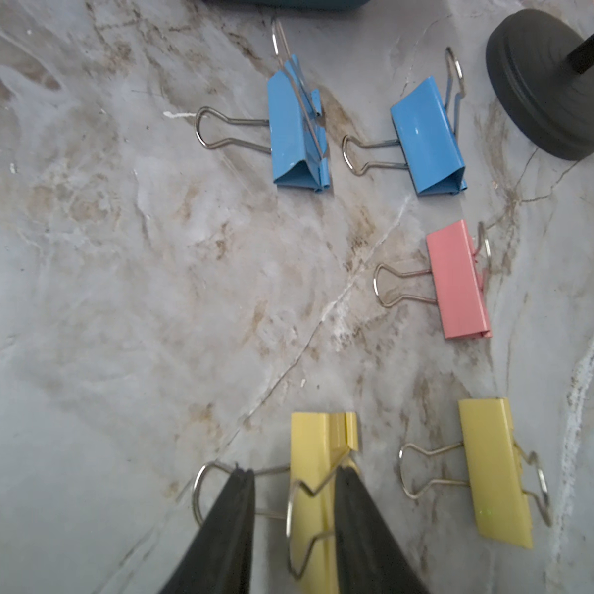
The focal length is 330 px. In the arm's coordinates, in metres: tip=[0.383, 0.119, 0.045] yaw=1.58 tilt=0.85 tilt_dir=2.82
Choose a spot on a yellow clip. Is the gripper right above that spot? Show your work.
Yellow clip: at (501, 506)
Going straight down, the gripper lands at: (268, 469)
Offset right in the picture ≈ 0.093 m
Offset up in the picture ≈ -0.013 m
Picture right, in the arm's axes = (cos(yaw), sin(yaw)) = (cos(1.58), sin(1.58)) = (-0.009, 1.000)
Picture up, in the arm's axes = (-sin(yaw), cos(yaw)) = (-1.000, -0.009)
Move = offset right × picture right + offset up × picture up = 0.093 × (-0.009, 1.000) + (-0.013) × (-1.000, -0.009) = (0.012, 0.093) m
Target = tip + move = (0.383, 0.119) + (0.012, 0.093) = (0.395, 0.212) m
Length of the move = √(0.012² + 0.093²) = 0.094 m
Lined up (within 0.02 m)? 0.094 ≥ 0.02, so no
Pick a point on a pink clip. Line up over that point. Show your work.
Pink clip: at (452, 250)
Going straight down, the gripper lands at: (268, 469)
Offset right in the picture ≈ 0.083 m
Offset up in the picture ≈ 0.089 m
Picture right, in the arm's axes = (cos(yaw), sin(yaw)) = (cos(1.58), sin(1.58)) = (-0.009, 1.000)
Picture up, in the arm's axes = (-sin(yaw), cos(yaw)) = (-1.000, -0.009)
Move = offset right × picture right + offset up × picture up = 0.083 × (-0.009, 1.000) + 0.089 × (-1.000, -0.009) = (-0.090, 0.082) m
Target = tip + move = (0.383, 0.119) + (-0.090, 0.082) = (0.293, 0.201) m
Length of the move = √((-0.090)² + 0.082²) = 0.122 m
Already lined up (within 0.02 m)? 0.122 ≥ 0.02, so no
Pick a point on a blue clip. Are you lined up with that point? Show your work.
Blue clip: at (425, 130)
Going straight down, the gripper lands at: (268, 469)
Offset right in the picture ≈ 0.072 m
Offset up in the picture ≈ 0.149 m
Picture right, in the arm's axes = (cos(yaw), sin(yaw)) = (cos(1.58), sin(1.58)) = (-0.009, 1.000)
Picture up, in the arm's axes = (-sin(yaw), cos(yaw)) = (-1.000, -0.009)
Move = offset right × picture right + offset up × picture up = 0.072 × (-0.009, 1.000) + 0.149 × (-1.000, -0.009) = (-0.150, 0.071) m
Target = tip + move = (0.383, 0.119) + (-0.150, 0.071) = (0.233, 0.190) m
Length of the move = √((-0.150)² + 0.071²) = 0.166 m
Lined up (within 0.02 m)? 0.166 ≥ 0.02, so no
